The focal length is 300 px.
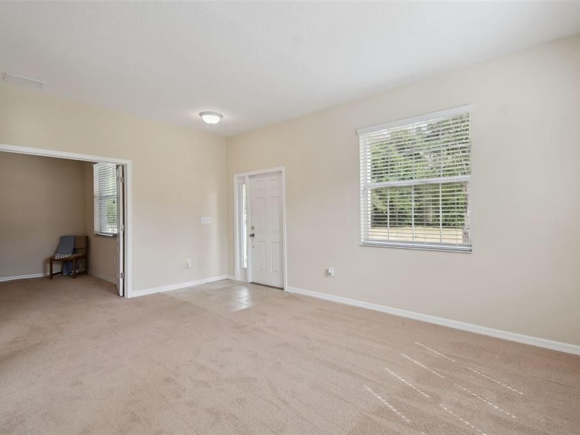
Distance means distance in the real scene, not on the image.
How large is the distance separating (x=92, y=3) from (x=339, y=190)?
3114 mm

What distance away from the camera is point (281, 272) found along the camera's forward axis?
509 cm

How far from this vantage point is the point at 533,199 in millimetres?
2735

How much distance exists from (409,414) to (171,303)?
344 cm

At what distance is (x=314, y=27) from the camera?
8.16 feet

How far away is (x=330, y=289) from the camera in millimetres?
4301

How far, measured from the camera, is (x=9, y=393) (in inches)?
85.3

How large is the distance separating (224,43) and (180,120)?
8.23ft

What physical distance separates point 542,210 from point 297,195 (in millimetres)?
2967

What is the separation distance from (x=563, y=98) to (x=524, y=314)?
198cm

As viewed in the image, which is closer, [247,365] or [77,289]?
[247,365]

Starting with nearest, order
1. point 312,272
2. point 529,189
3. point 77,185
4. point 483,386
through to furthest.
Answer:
point 483,386, point 529,189, point 312,272, point 77,185

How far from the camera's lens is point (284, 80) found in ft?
11.3

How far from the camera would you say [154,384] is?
223 centimetres

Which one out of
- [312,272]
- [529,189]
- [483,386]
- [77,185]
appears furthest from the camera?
[77,185]

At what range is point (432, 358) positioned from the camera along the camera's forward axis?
2536 mm

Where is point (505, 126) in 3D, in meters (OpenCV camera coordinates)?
(2.08, -0.88, 2.87)

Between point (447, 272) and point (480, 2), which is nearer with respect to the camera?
point (480, 2)

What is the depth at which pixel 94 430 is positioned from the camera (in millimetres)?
1765

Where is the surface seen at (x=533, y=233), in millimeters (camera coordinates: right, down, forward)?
(2253, 150, 2738)

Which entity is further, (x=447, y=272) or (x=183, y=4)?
(x=447, y=272)

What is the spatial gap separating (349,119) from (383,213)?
136 centimetres

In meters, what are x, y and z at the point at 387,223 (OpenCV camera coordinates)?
(1.22, 0.07, 3.74)
